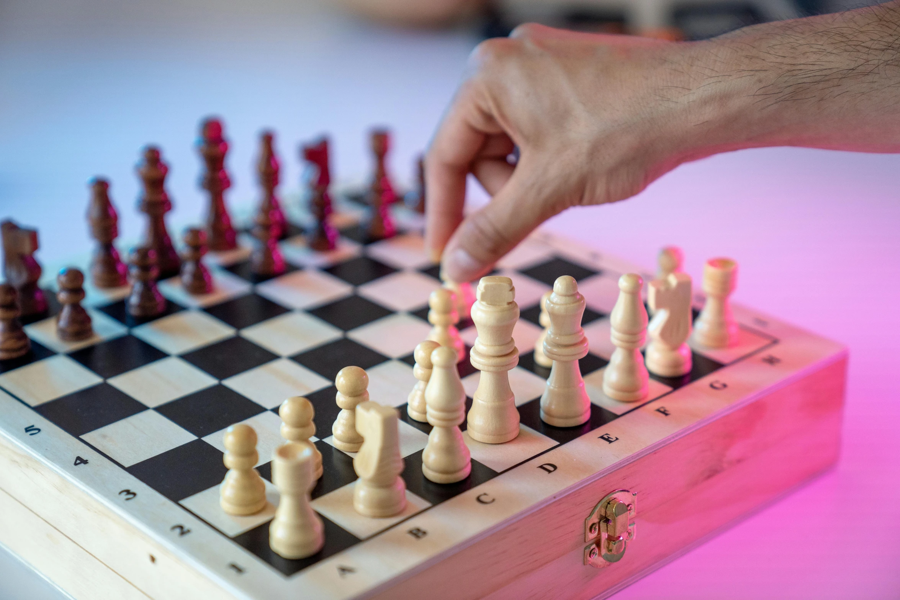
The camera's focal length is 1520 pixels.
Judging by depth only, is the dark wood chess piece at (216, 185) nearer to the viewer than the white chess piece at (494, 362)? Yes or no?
No
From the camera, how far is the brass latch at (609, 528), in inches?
Around 25.3 inches
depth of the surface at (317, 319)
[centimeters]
Around 78.7 centimeters
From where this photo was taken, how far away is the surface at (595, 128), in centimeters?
Around 72.6 centimeters
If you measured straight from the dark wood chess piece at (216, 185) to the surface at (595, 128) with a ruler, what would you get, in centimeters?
Around 25.2 centimeters
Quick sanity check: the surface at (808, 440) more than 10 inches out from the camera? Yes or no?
Yes
